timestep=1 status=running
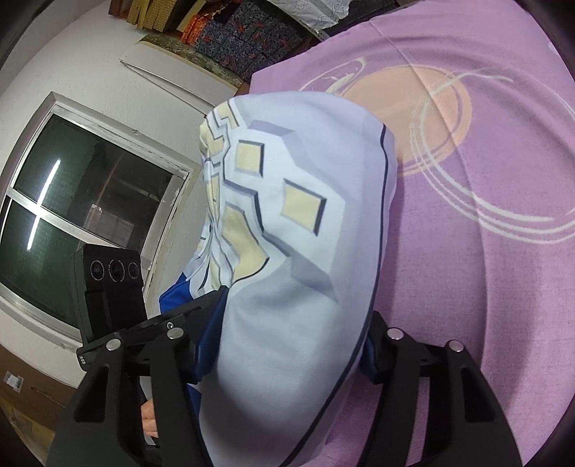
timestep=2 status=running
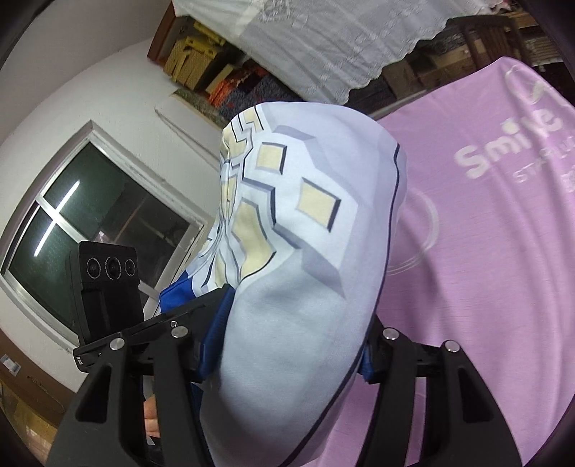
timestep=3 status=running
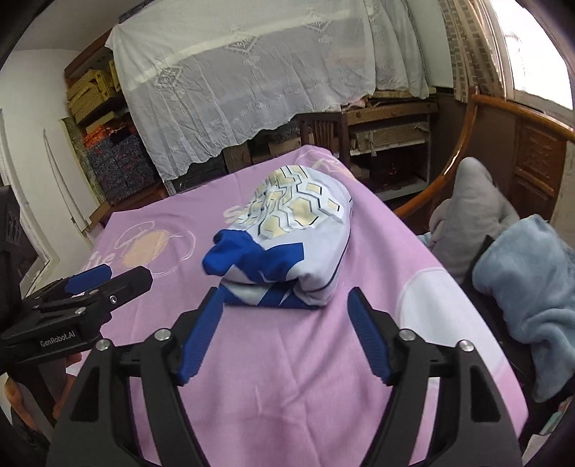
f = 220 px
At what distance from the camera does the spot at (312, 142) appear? about 1111 millimeters
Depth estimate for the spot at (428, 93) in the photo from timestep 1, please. about 124 millimeters
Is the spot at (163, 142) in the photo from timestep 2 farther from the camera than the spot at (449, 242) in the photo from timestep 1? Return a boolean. true
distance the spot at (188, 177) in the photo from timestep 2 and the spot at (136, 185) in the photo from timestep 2 about 354 millimeters
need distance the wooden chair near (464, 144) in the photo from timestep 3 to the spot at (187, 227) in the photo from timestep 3 about 804 millimeters
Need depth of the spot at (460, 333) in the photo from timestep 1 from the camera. about 69 millimeters
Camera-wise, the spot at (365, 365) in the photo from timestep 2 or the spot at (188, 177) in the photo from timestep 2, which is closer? the spot at (365, 365) in the photo from timestep 2
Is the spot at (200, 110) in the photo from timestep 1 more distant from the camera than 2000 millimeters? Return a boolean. false
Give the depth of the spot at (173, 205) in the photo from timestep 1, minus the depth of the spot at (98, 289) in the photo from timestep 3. 994 millimeters
